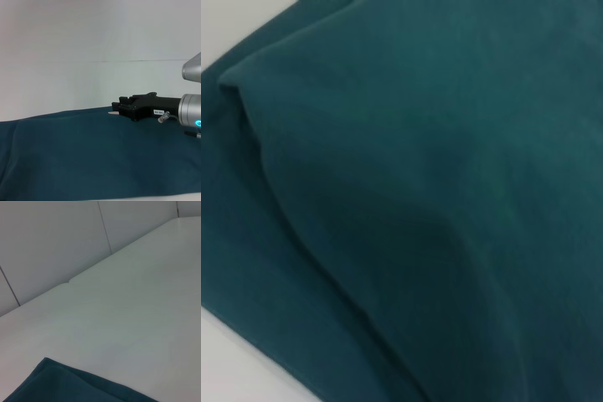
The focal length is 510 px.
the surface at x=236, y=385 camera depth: 0.204m.
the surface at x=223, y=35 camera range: 0.269m.
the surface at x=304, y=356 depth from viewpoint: 0.212m.
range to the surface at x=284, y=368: 0.210m.
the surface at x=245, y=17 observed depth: 0.279m.
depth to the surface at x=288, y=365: 0.210m.
